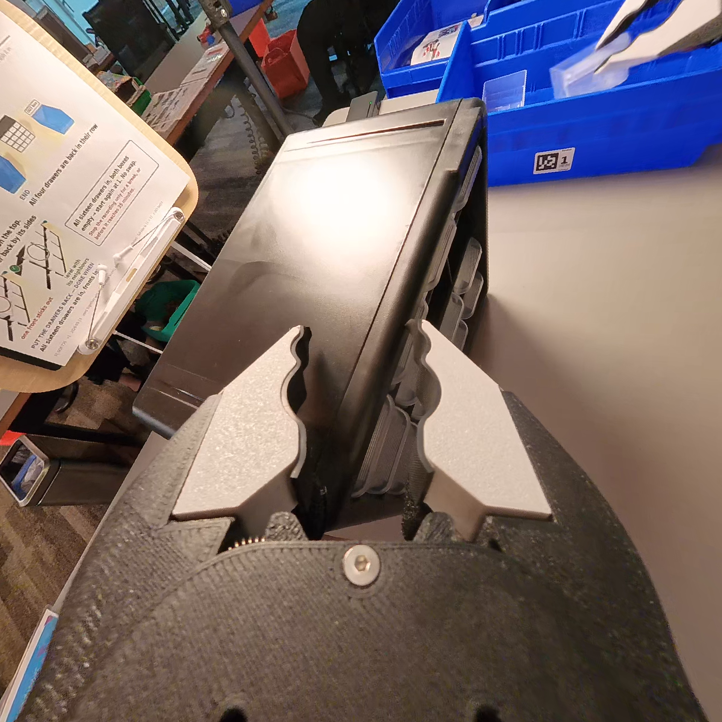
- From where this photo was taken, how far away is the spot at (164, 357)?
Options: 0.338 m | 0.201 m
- 0.201 m
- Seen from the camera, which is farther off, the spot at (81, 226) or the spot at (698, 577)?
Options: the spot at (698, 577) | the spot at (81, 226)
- the spot at (81, 226)
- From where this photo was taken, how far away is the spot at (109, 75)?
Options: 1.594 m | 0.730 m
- 1.594 m
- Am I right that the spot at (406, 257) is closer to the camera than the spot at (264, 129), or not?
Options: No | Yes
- Yes
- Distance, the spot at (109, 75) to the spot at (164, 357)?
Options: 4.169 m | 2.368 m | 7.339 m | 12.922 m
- 2.368 m
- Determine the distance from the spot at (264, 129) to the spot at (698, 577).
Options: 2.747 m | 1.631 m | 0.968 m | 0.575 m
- 2.747 m
